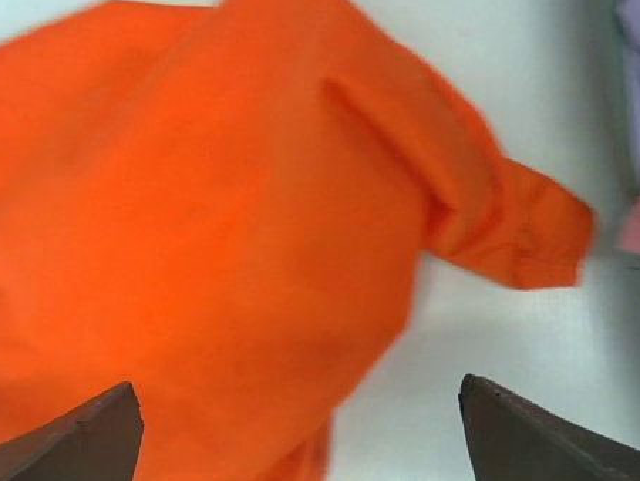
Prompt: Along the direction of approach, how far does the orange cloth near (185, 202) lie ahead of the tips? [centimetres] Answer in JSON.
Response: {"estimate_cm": 15.6}

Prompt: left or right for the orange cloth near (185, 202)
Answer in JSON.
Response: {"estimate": "left"}

